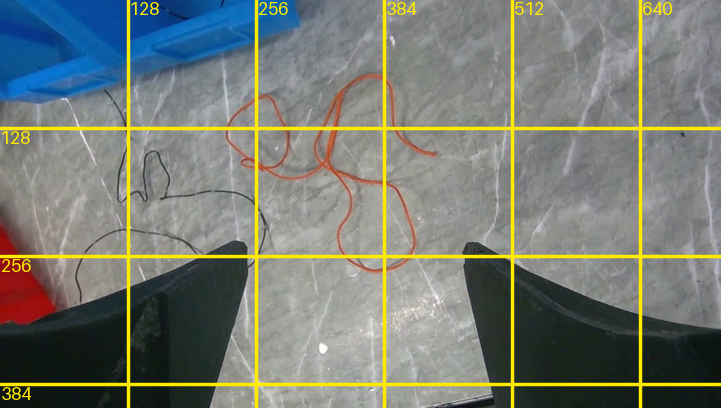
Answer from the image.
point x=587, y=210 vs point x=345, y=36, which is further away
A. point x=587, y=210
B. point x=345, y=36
B
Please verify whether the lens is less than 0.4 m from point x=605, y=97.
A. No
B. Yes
B
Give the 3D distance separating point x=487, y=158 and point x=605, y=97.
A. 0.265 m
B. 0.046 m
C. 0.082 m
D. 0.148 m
C
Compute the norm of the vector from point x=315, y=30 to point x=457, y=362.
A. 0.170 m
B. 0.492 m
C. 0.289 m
C
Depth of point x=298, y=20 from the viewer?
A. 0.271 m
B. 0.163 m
A
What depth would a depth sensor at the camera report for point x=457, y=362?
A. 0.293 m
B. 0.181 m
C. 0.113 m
A
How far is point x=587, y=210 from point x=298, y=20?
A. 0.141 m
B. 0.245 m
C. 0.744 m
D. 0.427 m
B
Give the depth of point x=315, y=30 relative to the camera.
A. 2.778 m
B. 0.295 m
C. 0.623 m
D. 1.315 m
B
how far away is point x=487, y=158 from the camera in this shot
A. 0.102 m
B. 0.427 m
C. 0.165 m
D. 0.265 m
D
